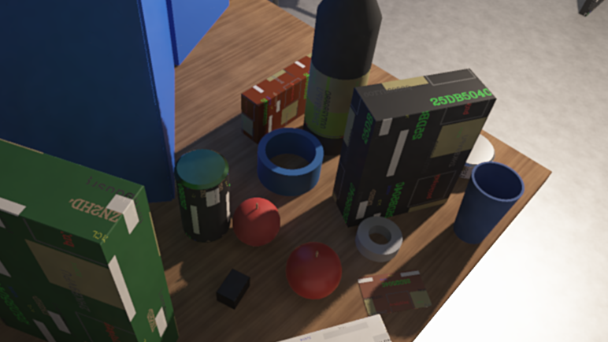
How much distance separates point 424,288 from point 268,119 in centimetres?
34.3

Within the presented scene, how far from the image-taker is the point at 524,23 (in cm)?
256.5

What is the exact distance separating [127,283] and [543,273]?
4.875 ft

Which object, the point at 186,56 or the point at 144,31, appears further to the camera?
the point at 186,56

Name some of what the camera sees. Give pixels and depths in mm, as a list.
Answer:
- can [203, 195]: 600 mm
- box [275, 100]: 773 mm
- block [233, 288]: 616 mm
- bottle [341, 54]: 662 mm

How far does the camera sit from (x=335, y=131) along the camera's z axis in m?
0.768

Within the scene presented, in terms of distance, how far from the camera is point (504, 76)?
2.247m

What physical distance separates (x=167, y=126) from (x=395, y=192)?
327 millimetres

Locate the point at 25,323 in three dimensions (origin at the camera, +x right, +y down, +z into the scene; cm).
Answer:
(-30.5, 16.7, 55.2)

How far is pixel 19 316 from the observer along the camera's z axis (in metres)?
0.540

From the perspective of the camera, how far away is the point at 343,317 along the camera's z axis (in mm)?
628

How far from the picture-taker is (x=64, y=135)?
597 millimetres

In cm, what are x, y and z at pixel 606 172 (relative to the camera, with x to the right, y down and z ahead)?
(114.6, 0.7, 189.4)

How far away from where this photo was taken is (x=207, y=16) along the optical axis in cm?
98.0

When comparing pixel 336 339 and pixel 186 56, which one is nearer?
pixel 336 339

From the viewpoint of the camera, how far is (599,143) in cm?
200.0

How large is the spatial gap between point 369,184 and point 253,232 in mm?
162
